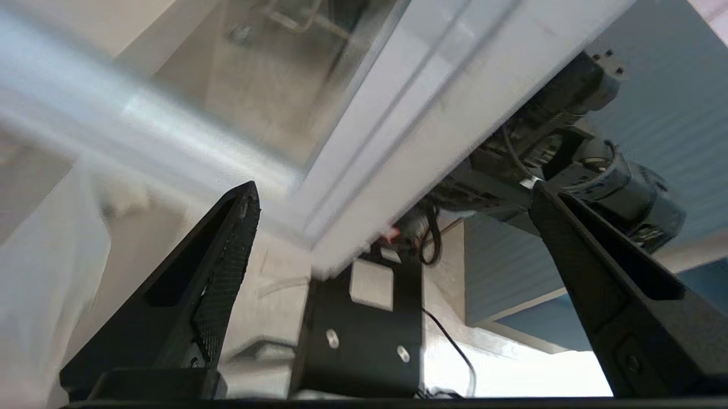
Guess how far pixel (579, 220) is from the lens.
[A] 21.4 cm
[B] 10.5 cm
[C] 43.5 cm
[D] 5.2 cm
B
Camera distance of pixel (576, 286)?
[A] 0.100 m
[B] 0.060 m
A
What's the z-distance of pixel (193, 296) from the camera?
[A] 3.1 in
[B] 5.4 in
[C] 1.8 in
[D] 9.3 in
A
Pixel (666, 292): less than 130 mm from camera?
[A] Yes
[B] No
A
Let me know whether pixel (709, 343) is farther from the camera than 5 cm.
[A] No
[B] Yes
B
